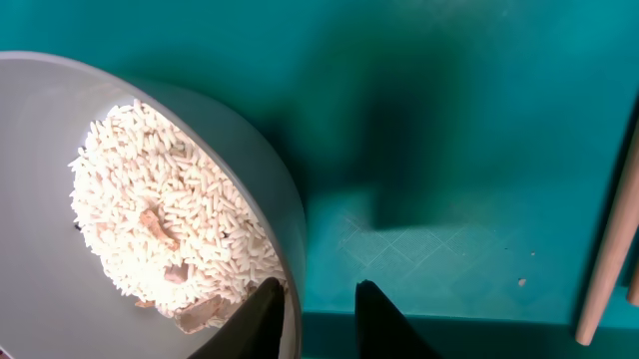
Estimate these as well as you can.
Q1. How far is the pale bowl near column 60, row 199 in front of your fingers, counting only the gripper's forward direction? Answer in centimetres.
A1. Roughly 4 centimetres.

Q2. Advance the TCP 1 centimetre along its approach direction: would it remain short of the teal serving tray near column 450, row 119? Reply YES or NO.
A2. YES.

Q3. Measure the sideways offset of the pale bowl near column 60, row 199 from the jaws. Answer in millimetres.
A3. My estimate is 102 millimetres left.

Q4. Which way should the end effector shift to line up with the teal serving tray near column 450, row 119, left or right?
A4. Right.

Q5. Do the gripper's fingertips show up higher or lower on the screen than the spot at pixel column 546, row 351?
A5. In the image, the gripper's fingertips appear higher than the spot at pixel column 546, row 351.

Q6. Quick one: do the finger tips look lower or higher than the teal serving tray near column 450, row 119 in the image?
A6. The finger tips are lower in the image.

